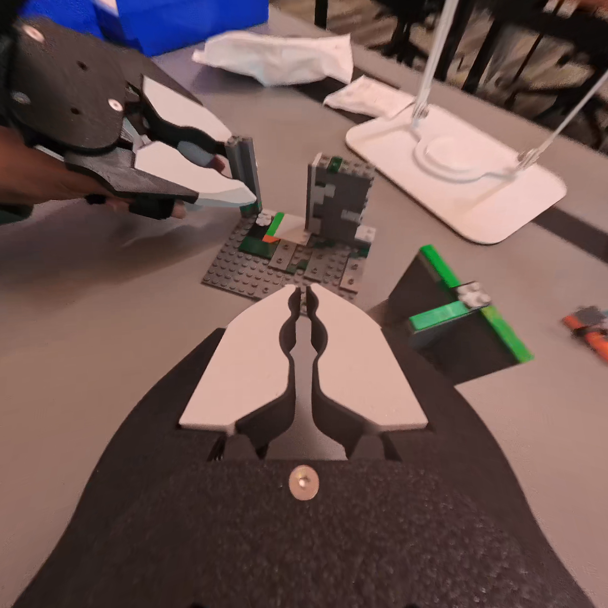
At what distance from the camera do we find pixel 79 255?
0.228 m

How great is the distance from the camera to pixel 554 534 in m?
0.147

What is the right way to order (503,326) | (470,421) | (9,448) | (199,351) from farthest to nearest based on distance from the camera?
(9,448)
(503,326)
(199,351)
(470,421)

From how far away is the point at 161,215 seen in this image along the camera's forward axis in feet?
0.640

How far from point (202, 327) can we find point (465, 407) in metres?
0.180

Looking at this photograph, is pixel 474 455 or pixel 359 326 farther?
pixel 359 326

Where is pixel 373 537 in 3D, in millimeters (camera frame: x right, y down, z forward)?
(12, 39, 43)

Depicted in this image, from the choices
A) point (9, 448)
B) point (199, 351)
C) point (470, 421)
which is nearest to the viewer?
point (470, 421)

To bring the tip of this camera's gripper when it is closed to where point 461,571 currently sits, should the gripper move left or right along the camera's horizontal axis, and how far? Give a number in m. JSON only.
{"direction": "right", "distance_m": 0.024}

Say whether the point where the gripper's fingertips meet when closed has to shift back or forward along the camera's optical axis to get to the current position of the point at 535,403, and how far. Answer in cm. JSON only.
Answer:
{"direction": "forward", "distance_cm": 3.7}

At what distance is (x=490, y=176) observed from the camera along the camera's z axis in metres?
0.295

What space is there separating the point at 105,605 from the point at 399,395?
0.067 meters

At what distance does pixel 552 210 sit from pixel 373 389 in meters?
0.347

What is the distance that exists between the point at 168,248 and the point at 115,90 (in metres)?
0.112

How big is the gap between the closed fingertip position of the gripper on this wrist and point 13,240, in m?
0.284

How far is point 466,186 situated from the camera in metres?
0.284

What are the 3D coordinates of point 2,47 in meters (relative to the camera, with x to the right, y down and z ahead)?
(-0.148, -0.126, 0.125)

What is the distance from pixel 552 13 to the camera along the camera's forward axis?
0.986 m

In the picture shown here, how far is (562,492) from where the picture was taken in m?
0.157

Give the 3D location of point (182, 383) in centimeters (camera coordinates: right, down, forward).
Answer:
(-3.5, 2.3, 7.4)

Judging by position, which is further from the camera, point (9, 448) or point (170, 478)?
point (9, 448)

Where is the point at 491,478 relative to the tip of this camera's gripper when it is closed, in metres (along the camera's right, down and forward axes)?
(0.039, 0.045, -0.091)

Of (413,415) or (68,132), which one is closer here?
(413,415)

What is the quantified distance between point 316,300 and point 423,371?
0.170 ft

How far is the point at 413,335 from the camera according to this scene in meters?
0.140

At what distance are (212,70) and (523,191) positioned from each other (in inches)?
18.63

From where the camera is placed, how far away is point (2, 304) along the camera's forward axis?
0.665 ft
